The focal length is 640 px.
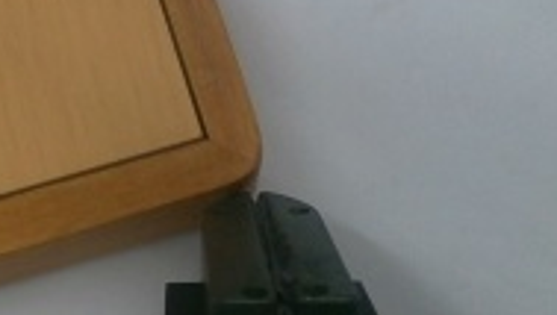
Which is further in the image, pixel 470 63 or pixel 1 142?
pixel 470 63

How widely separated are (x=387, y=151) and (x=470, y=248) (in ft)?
0.077

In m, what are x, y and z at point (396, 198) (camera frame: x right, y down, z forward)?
(0.022, 0.008, 0.124)

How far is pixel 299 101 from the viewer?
0.129 metres

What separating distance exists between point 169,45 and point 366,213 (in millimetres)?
48

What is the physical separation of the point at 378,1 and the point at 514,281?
0.062 meters

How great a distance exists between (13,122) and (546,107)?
10.1 cm

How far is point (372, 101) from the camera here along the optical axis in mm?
131

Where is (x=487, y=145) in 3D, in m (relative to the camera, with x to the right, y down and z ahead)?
(0.040, -0.002, 0.130)

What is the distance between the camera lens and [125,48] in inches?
4.16

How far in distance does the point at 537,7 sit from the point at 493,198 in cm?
4.4

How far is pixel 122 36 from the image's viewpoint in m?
0.106

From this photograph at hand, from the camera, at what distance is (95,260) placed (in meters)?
0.114

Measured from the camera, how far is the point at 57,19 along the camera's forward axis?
0.106 meters

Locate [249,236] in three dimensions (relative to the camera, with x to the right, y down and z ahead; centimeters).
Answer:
(-0.4, 1.1, 8.5)

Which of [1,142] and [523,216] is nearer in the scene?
[1,142]

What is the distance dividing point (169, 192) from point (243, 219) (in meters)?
0.015

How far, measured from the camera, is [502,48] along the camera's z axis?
13.8cm

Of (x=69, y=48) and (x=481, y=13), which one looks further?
(x=481, y=13)

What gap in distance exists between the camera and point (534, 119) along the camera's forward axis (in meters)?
0.133

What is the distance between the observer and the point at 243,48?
0.132 meters
